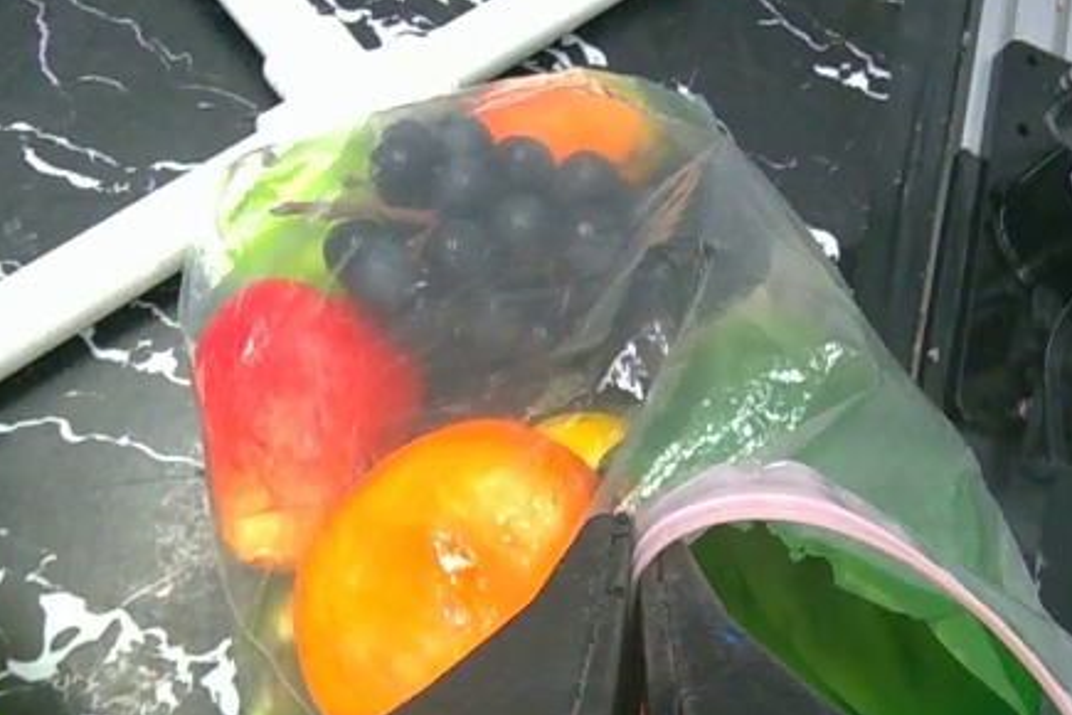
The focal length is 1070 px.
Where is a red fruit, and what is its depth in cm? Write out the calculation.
Pixel: (309, 388)
Edges: (212, 487), (363, 315)
Size in pixels = √((363 - 212)² + (487 - 315)²) = 229 px
Physical size ≈ 5.9 cm
Depth = focal length · physical size / size in pixels = 1070 · 5.9 / 229 = 27.6 cm
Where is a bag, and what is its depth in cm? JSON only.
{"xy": [526, 326], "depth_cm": 28.3}
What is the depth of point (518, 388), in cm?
27.5
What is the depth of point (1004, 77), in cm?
50.2
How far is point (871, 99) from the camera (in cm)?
48.5
